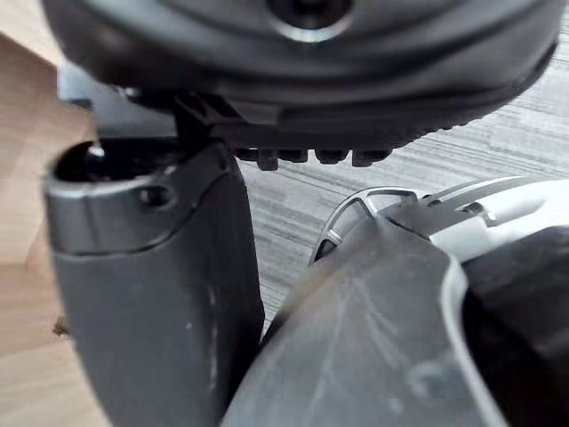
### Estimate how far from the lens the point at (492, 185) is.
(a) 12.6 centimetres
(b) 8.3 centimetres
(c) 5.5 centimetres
a

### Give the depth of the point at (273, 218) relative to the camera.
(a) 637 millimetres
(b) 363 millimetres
a

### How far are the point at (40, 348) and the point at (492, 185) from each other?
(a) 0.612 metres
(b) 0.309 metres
a

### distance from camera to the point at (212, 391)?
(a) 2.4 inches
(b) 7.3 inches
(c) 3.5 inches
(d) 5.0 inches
a

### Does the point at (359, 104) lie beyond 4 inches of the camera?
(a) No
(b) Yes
a

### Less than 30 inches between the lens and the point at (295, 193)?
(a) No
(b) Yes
b

